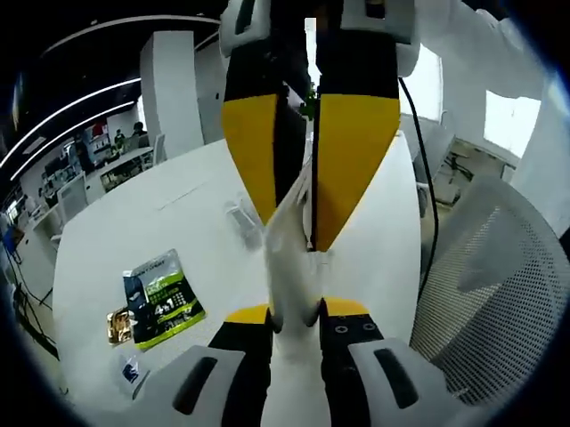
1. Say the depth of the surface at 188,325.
~17.6 centimetres
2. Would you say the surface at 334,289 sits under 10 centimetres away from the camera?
no
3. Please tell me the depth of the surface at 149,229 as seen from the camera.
~34.4 centimetres
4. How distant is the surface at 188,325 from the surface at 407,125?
~257.9 centimetres
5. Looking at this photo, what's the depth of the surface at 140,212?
~41.8 centimetres
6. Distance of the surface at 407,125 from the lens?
~181.3 centimetres
